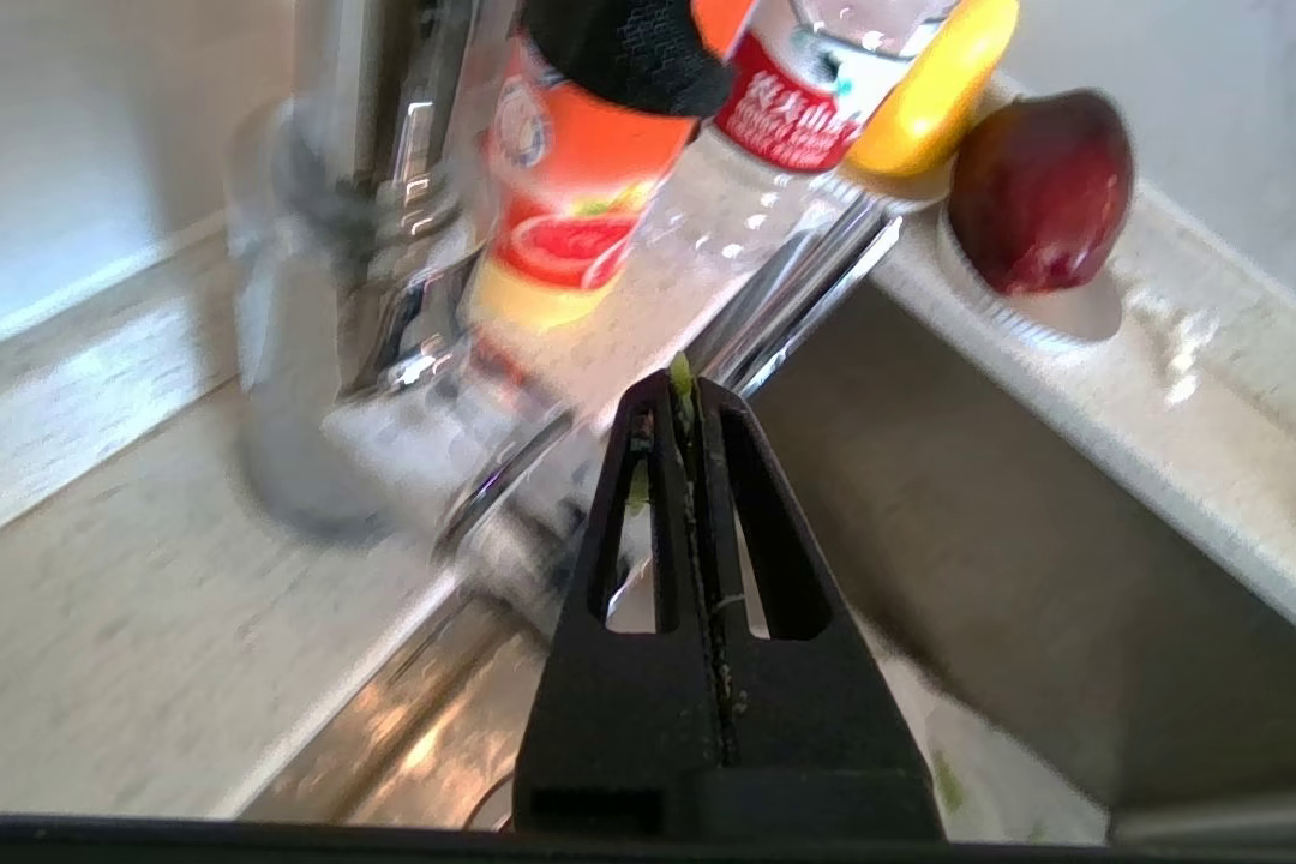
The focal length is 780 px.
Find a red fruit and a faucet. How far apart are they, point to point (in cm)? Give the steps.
Red fruit: pixel (1041, 191), depth ≈ 35.3 cm
Faucet: pixel (318, 360), depth ≈ 16.9 cm
Difference across the image ≈ 27.8 cm
Depth difference = 35.3 - 16.9 = 18.4 cm
Distance = √(difference across the image² + depth difference²) = √(27.8² + 18.4²) = 33.3 cm
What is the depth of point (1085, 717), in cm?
46.4
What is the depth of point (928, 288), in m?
0.373
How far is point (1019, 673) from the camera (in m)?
0.476
